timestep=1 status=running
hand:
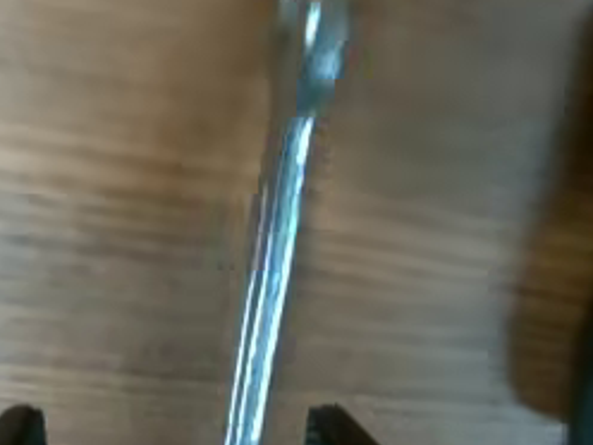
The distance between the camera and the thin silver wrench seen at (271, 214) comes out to 118 mm.
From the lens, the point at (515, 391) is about 144 mm away.
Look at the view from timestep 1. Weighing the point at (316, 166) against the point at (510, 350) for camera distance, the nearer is the point at (316, 166).
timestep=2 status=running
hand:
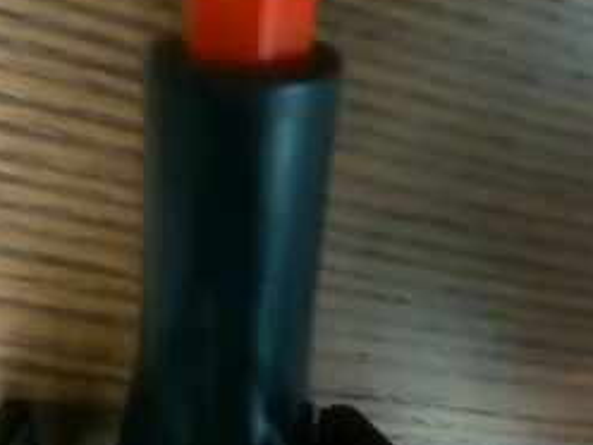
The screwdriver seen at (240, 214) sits 69 mm from the camera.
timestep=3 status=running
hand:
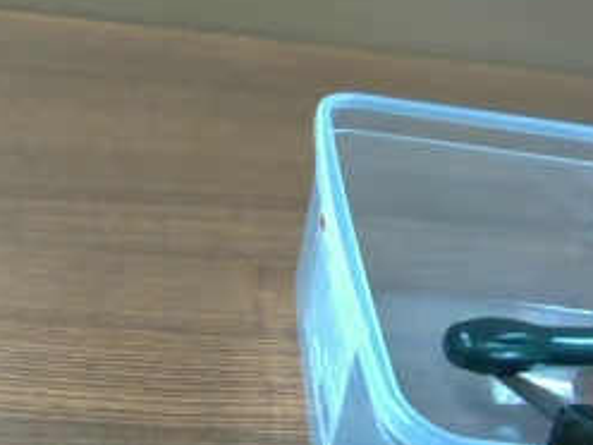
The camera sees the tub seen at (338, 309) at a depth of 257 mm.
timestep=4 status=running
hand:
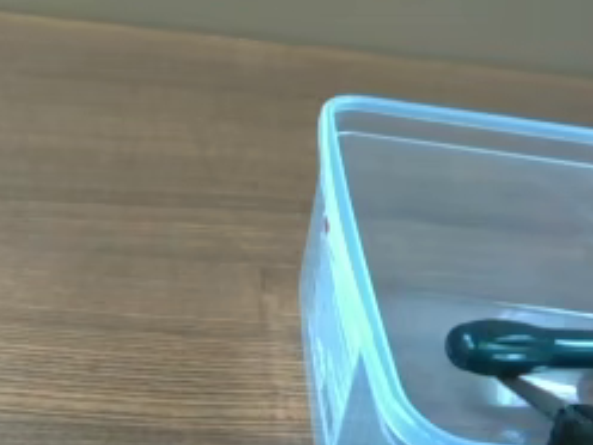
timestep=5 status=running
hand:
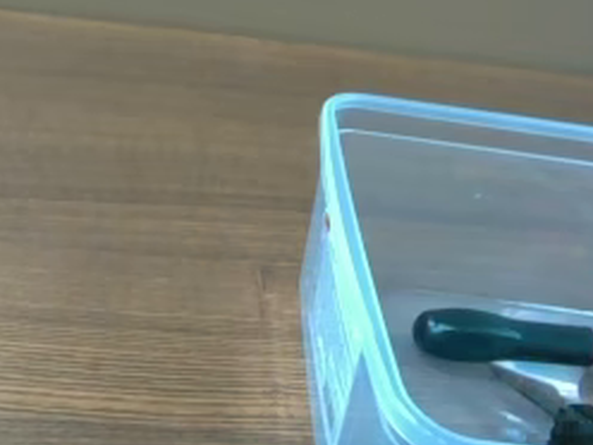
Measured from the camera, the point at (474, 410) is 345 mm away.
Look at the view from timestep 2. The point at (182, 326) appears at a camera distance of 74 mm.
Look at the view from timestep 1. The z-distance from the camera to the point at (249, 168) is 115 mm.
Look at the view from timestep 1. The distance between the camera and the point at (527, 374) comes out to 143 mm.
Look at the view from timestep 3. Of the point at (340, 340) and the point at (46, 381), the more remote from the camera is the point at (46, 381).
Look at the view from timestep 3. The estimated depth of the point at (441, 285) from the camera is 396 mm.
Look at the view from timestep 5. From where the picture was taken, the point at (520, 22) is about 645 mm away.
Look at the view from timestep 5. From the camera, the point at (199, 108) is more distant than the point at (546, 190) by 134 mm.
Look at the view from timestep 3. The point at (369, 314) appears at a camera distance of 228 mm.
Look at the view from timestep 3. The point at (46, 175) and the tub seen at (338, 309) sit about 219 mm from each other.
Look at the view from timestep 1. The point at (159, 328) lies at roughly 125 mm from the camera.
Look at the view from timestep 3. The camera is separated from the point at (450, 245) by 382 mm.
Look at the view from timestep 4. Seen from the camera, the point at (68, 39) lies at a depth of 546 mm.
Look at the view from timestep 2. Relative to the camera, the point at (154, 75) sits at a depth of 69 mm.
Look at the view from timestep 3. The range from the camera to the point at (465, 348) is 329 mm.
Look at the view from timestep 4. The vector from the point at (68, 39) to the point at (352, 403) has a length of 400 mm.
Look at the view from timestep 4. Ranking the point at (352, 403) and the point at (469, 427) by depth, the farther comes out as the point at (469, 427).
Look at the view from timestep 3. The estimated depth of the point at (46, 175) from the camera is 409 mm.
